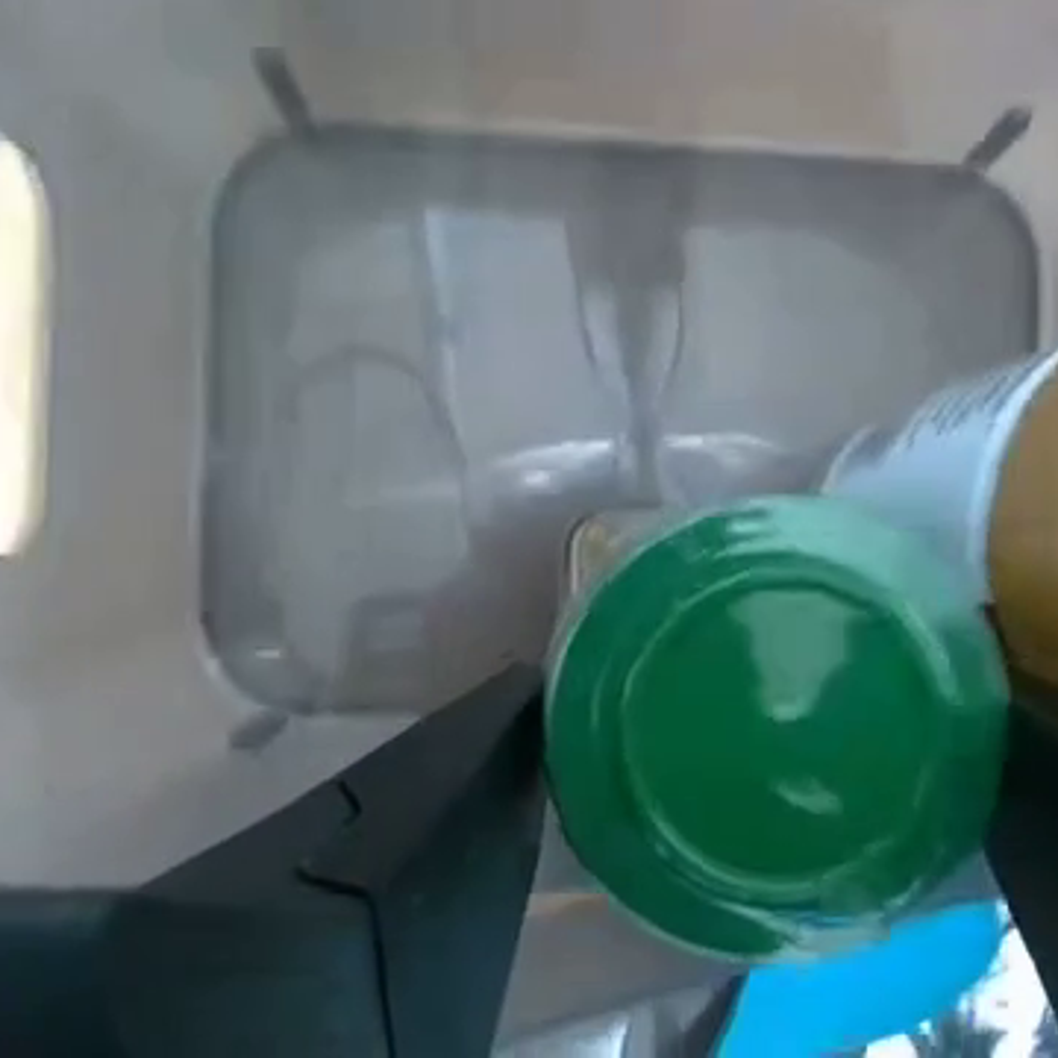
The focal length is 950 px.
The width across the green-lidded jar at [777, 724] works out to 44 mm.
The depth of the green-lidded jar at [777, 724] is 86 mm.
